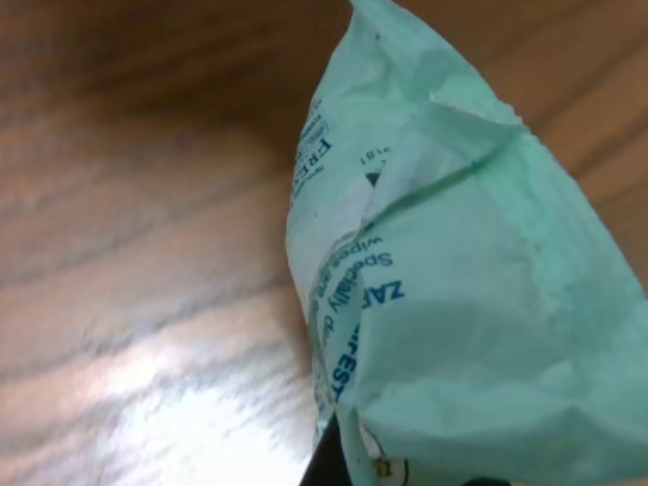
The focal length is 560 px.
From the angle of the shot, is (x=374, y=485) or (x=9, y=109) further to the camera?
(x=9, y=109)

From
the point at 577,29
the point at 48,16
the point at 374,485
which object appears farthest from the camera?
the point at 577,29

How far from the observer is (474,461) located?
0.068 meters

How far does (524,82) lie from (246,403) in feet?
0.425

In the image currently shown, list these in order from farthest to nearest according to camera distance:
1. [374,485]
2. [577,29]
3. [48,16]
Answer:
[577,29]
[48,16]
[374,485]

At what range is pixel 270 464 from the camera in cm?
17.9

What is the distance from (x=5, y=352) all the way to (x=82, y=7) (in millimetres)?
89

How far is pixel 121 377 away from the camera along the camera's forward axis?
161 mm

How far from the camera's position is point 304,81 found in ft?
0.492

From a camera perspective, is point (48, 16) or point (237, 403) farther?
point (237, 403)

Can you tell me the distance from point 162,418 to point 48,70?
0.098 m

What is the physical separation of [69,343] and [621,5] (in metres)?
0.190

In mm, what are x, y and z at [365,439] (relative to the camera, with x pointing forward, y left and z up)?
(69, -5, -25)

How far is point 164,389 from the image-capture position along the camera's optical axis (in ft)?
0.541

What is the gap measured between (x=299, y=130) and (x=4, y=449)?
11.7cm

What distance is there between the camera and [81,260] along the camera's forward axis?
0.493ft

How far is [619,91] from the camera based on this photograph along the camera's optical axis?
0.562ft

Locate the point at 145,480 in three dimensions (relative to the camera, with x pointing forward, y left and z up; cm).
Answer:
(17.1, 5.2, -7.1)

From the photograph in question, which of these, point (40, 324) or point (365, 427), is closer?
point (365, 427)

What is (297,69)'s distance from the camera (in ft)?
0.488

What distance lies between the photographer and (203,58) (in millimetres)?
144

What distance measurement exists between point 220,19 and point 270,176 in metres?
0.041

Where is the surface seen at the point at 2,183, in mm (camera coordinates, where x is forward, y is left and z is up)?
(142, 76, 14)
